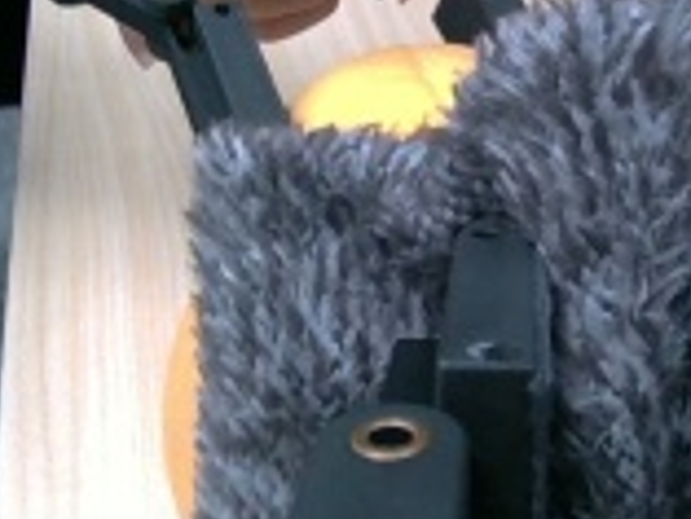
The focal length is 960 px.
What distance separates the grey furry cloth @ (679, 169) from the camera (centimetres)? Just the number.
8.3
is the point at (666, 508) further away than 17 centimetres from cam
(Y/N)
N
Do you think the point at (429, 169) or the point at (81, 477) is closer to the camera?
point at (429, 169)
Say the depth of the point at (398, 340). [centimetres] Just the number.
9.0
Report the depth value at the point at (424, 217). [centimetres] Just the number.
8.9
Which sits closer to the camera, the point at (112, 296) or the point at (332, 358), in this frame?
point at (332, 358)
Distance of the grey furry cloth @ (679, 169) relative to the point at (398, 340) (centimetres)? Just the number.
3.0
